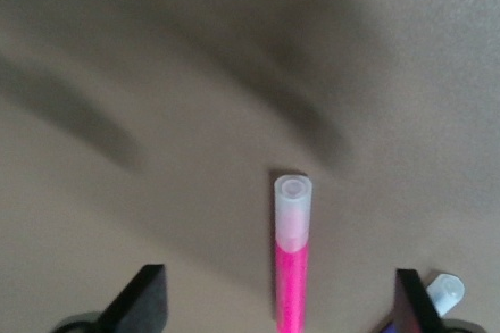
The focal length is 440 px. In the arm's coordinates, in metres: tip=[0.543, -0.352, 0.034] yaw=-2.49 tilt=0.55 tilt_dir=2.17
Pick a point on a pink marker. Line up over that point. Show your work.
Pink marker: pixel (291, 265)
Going straight down, the gripper lands at: (285, 233)
Offset right in the picture ≈ 0.001 m
Offset up in the picture ≈ -0.025 m
Picture right, in the arm's axes = (cos(yaw), sin(yaw)) = (cos(-2.49), sin(-2.49)) = (-0.795, -0.606)
Picture up, in the arm's axes = (-sin(yaw), cos(yaw)) = (0.606, -0.795)
Move = offset right × picture right + offset up × picture up = 0.001 × (-0.795, -0.606) + (-0.025) × (0.606, -0.795) = (-0.016, 0.019) m
Target = tip + move = (0.543, -0.352) + (-0.016, 0.019) = (0.527, -0.333) m
Distance to move = √((-0.016)² + 0.019²) = 0.025 m
Lined up before the move (within 0.02 m)? 0.025 ≥ 0.02, so no
